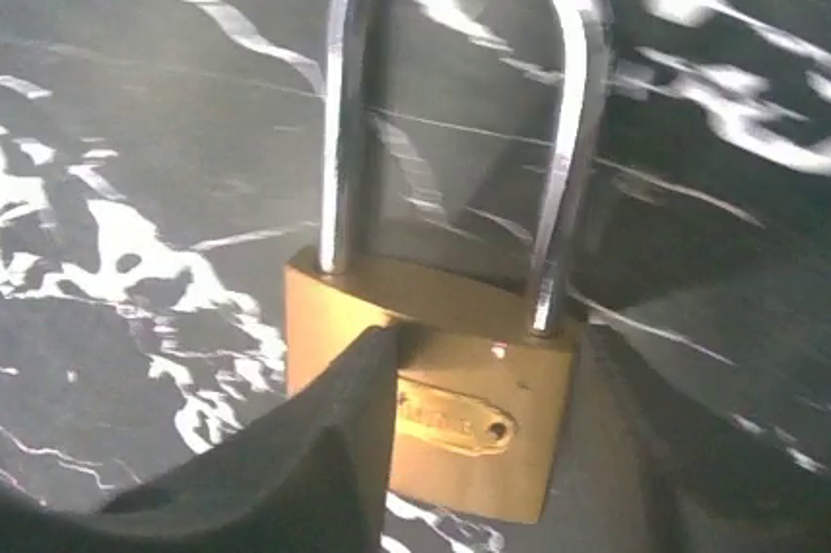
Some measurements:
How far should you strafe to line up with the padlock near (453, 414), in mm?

Left 1 millimetre

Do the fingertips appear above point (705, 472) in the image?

Yes

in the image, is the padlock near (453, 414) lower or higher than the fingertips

Lower

